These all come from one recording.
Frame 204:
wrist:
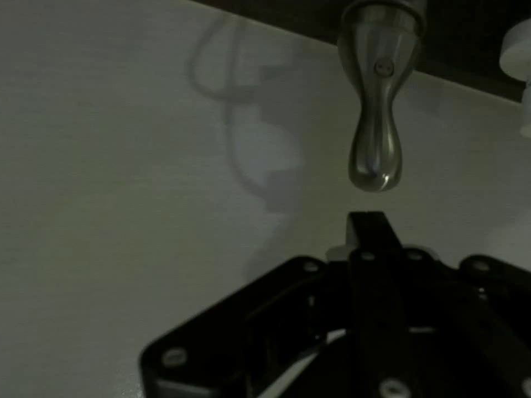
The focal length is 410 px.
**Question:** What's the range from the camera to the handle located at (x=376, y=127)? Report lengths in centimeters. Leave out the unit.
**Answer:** 21.5

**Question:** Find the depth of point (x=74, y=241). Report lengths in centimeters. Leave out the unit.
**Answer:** 36.4

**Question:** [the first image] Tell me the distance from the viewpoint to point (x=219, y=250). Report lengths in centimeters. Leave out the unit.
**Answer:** 36.2

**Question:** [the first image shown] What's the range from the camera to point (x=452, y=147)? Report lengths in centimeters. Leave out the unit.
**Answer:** 35.4

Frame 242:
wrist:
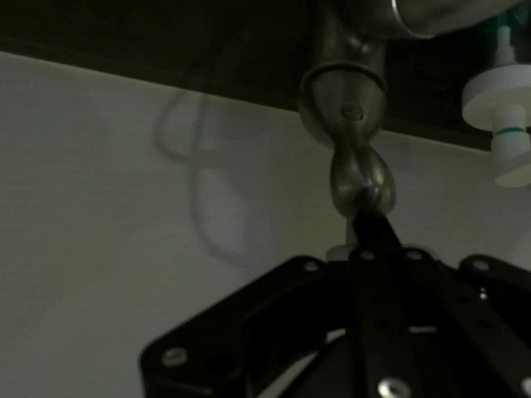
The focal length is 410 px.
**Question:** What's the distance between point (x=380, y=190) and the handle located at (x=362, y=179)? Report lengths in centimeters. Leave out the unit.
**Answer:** 0.9

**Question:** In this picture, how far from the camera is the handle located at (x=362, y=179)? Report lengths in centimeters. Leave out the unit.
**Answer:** 16.5

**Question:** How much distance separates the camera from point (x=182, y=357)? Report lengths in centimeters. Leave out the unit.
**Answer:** 8.7

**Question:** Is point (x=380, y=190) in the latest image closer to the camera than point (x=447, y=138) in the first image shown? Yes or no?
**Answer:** yes

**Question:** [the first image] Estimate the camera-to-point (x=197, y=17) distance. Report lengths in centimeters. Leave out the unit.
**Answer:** 34.6

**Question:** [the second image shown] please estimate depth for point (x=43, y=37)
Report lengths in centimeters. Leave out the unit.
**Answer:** 33.1

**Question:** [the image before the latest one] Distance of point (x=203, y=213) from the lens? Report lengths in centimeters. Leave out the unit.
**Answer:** 36.1

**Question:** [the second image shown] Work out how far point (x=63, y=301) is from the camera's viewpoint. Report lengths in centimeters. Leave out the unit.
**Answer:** 32.9

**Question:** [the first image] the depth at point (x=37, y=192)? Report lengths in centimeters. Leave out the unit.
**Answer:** 36.1

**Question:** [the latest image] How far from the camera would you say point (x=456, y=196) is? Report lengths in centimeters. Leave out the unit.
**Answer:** 34.9

